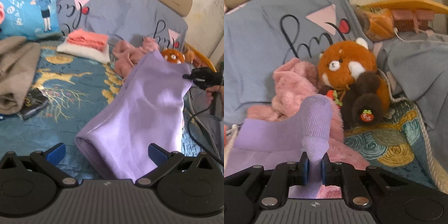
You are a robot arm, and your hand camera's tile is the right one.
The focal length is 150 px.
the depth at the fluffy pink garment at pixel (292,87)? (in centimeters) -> roughly 37.4 cm
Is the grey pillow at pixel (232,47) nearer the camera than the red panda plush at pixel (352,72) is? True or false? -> false
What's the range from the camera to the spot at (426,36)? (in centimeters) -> roughly 34.8 cm
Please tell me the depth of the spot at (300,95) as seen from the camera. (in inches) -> roughly 14.3 in
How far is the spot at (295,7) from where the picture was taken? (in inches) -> roughly 15.9 in
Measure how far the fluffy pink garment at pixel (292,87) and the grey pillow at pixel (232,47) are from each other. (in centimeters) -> roughly 27.9 cm
